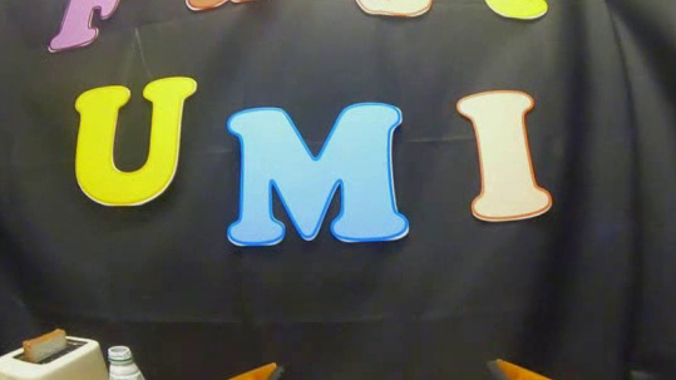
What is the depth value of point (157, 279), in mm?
760 mm.
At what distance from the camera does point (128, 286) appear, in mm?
759 mm.
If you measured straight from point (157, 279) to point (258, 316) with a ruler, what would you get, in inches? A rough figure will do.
9 in.
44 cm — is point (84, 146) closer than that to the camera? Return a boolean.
False
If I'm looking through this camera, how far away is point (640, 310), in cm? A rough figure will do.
63 cm.
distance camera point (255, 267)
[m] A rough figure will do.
0.76 m.
